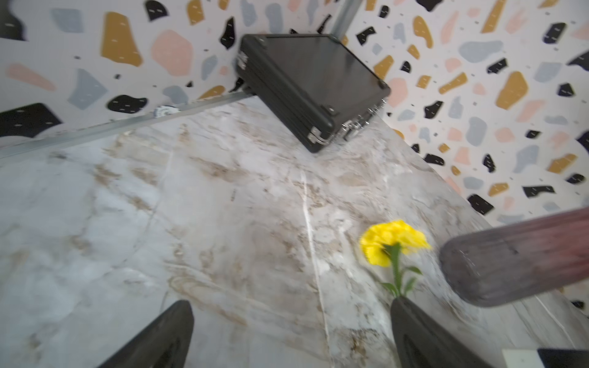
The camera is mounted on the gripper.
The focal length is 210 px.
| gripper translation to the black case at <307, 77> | Right by 27mm, up by 91mm and forward by 307mm. |
